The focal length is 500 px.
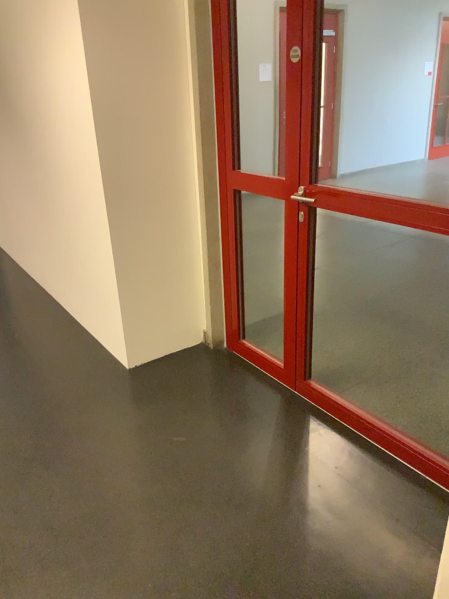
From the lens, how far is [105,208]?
2.58 metres

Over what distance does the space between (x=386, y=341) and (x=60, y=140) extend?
2285 mm

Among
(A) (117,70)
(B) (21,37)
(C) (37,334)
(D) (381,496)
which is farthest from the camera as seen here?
(C) (37,334)

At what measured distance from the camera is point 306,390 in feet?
8.18

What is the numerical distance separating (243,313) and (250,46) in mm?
1638

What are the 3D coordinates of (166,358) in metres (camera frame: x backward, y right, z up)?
(-3.01, -0.35, -0.39)

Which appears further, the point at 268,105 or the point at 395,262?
the point at 395,262

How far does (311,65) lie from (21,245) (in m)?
3.45

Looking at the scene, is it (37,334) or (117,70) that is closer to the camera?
(117,70)

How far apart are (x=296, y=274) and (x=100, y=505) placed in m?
1.29

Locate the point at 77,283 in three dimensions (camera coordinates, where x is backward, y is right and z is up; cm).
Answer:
(-324, -95, 6)

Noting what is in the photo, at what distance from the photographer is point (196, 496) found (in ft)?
6.47

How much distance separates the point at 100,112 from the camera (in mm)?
2416

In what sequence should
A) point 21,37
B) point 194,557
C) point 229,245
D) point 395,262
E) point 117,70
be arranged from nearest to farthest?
point 194,557
point 117,70
point 229,245
point 21,37
point 395,262

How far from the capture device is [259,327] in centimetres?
335

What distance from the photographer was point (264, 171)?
3.02 metres

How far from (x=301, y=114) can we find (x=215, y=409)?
144 centimetres

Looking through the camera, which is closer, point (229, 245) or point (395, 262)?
point (229, 245)

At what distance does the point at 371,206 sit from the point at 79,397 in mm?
1767

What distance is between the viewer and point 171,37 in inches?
96.2

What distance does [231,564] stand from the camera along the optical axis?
1688 mm

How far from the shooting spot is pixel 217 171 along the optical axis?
2.59m

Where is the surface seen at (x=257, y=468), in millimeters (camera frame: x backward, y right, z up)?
(-2109, 143, -742)
